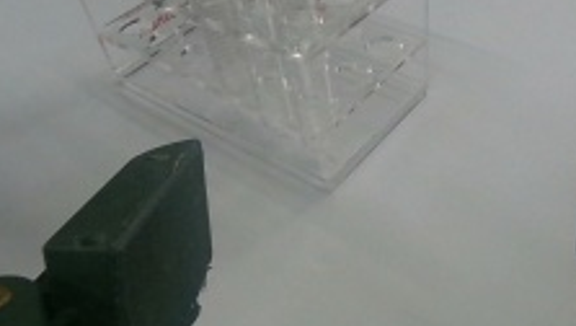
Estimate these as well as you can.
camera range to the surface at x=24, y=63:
14.0 inches
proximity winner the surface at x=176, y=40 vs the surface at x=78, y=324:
the surface at x=78, y=324
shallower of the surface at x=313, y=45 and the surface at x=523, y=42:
the surface at x=313, y=45
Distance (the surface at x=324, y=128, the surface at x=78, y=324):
6.5 inches
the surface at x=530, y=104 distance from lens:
10.4 inches
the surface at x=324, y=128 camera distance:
9.0 inches
